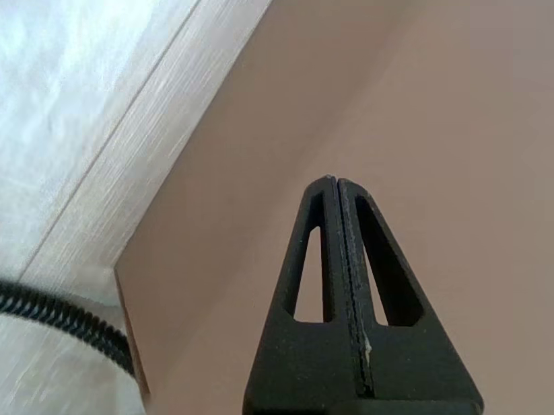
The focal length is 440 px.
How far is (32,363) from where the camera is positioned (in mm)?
396

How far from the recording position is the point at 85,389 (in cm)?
44.3

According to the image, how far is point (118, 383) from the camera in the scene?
0.46m

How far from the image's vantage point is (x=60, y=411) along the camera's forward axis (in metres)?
0.44

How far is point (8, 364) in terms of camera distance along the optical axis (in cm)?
38.6

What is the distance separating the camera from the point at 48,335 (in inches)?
15.28
